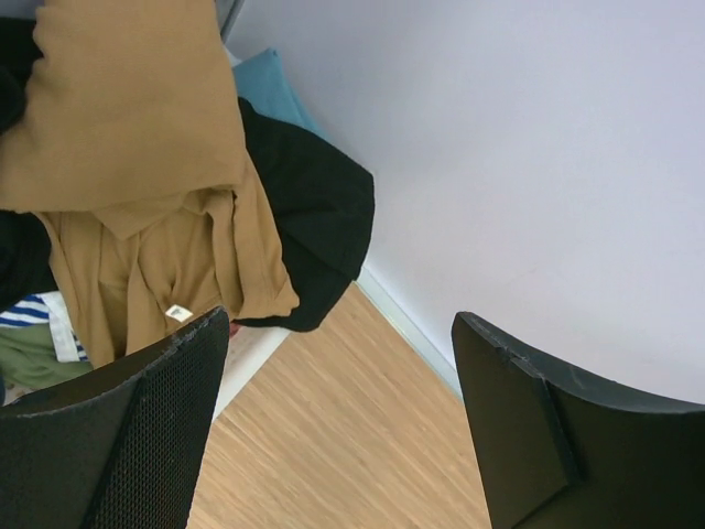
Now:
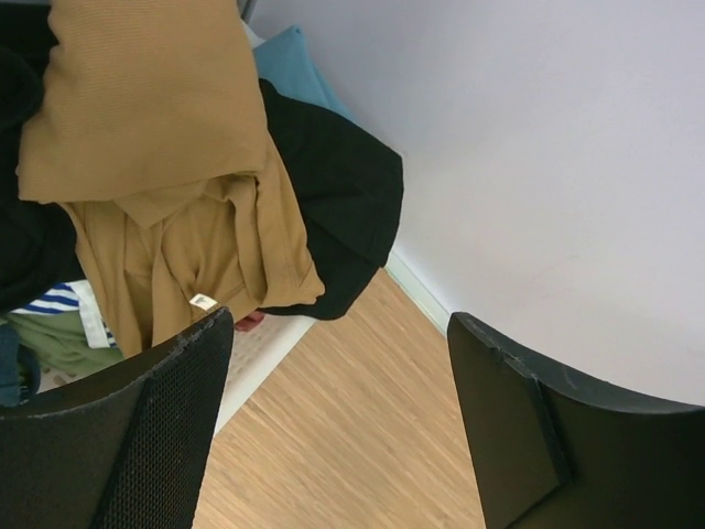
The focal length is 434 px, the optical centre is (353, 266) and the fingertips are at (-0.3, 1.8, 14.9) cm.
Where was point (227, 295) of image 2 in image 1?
[203, 307]
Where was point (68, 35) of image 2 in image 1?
[53, 48]
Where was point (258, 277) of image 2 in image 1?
[234, 289]
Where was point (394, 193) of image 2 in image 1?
[366, 209]
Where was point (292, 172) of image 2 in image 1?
[268, 187]
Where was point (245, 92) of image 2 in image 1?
[224, 107]
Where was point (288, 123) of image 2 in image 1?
[264, 141]
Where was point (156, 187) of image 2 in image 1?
[136, 199]
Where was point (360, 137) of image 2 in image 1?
[334, 155]
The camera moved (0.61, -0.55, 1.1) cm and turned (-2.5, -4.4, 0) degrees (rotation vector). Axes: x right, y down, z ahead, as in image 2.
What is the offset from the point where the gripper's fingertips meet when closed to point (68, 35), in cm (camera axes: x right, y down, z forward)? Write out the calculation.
Match in image 1: (53, 48)
Lens distortion: small
With the camera's turn undone = (53, 48) rotated by (2.5, 4.4, 0) degrees = (94, 35)
Parallax in x = 94 - 68 = 26 px
Pixels from centre = 94 - 353 = -259 px
Depth = (focal length · move right - pixels from centre · move ahead) / parallax = (434 · 0.61 - (-259) · 1.1) / 26 = (264.74 - (-284.9)) / 26 = 549.64 / 26 = 21.1 cm
Right of the camera ≈ -14.0 cm
Down from the camera ≈ -11.4 cm
Offset = (right, down, depth) - fingertips = (-14.0, -11.4, 21.1) - (-0.3, 1.8, 14.9) = (-13.7, -13.2, 6.2) cm
If I closed now, would that point be between the fingertips? no
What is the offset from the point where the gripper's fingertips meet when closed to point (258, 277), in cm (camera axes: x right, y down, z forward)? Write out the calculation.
Match in image 1: (234, 289)
Lens distortion: small
With the camera's turn undone = (234, 289) rotated by (2.5, 4.4, 0) degrees = (269, 270)
Parallax in x = 269 - 258 = 11 px
Pixels from centre = 269 - 353 = -84 px
Depth = (focal length · move right - pixels from centre · move ahead) / parallax = (434 · 0.61 - (-84) · 1.1) / 11 = (264.74 - (-92.4)) / 11 = 357.14 / 11 = 32.5 cm
Right of the camera = (x - centre x) · depth / focal length = (258 - 353) · 32.5 / 434 = -7.1 cm
Down from the camera = (y - centre y) · depth / focal length = (277 - 266) · 32.5 / 434 = 0.8 cm
Offset = (right, down, depth) - fingertips = (-7.1, 0.8, 32.5) - (-0.3, 1.8, 14.9) = (-6.8, -1.0, 17.6) cm
If I closed now, would that point be between the fingertips? no
